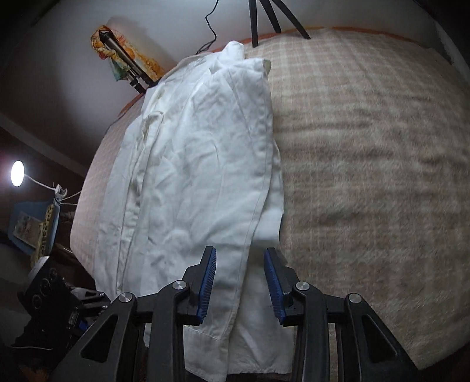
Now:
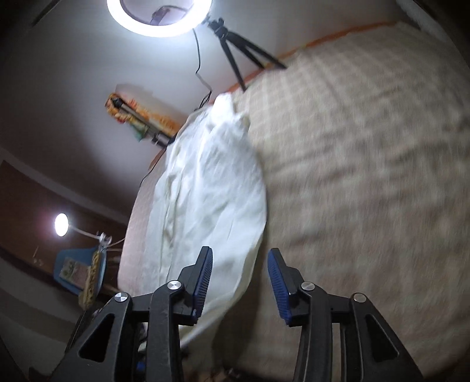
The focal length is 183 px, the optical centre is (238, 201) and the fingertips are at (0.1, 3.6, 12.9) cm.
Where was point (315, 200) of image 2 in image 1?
[350, 175]
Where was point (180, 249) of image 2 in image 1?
[149, 207]
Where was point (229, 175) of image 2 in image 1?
[225, 121]
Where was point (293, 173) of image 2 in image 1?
[322, 138]
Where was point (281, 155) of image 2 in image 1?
[306, 116]
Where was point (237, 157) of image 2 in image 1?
[243, 102]
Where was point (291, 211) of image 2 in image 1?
[320, 180]
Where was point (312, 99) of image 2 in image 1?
[343, 73]
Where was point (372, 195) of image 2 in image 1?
[408, 186]
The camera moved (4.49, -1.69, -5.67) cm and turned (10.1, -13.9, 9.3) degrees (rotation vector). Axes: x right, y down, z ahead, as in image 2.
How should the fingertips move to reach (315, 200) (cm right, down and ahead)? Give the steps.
Same point in image 1: (350, 175)
Lens distortion: too large to triangulate
Depth ≈ 16.4 cm
Right of the camera ≈ 7.3 cm
Down from the camera ≈ -0.1 cm
Offset = (right, down, depth) − fingertips = (7.3, -0.1, 16.4) − (0.1, 3.6, 12.9) = (7.2, -3.7, 3.5) cm
Would closing now pinch that exact spot? no
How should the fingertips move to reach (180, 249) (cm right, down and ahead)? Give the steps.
Same point in image 1: (149, 207)
Lens distortion: small
Without the rotation = (149, 207) rotated by (-10.1, 13.9, -9.3) degrees = (202, 248)
Parallax in x = 202 − 180 = 22 px
Pixels from centre = 202 − 238 = -36 px
Depth = (focal length × move right − pixels from centre × move ahead) / parallax = (183 × 4.49 − (-36) × (-5.67)) / 22 = (821.67 − 204.12) / 22 = 617.55 / 22 = 28.1 cm
Right of the camera ≈ -9.5 cm
Down from the camera ≈ 7.8 cm
Offset = (right, down, depth) − fingertips = (-9.5, 7.8, 28.1) − (0.1, 3.6, 12.9) = (-9.6, 4.2, 15.2) cm
Would closing now pinch that exact spot? no
